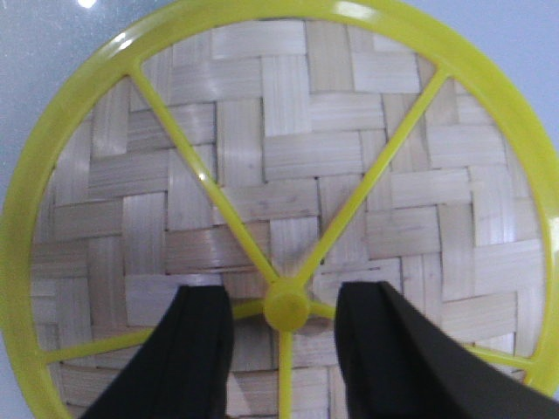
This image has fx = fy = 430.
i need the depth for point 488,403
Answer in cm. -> Roughly 6.1cm
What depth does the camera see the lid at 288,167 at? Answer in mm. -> Roughly 145mm
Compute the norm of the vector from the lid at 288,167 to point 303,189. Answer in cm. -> Roughly 0.9cm
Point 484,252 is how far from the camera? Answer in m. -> Roughly 0.152m
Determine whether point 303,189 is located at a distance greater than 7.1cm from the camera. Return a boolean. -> True
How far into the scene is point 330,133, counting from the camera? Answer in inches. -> Roughly 5.8in
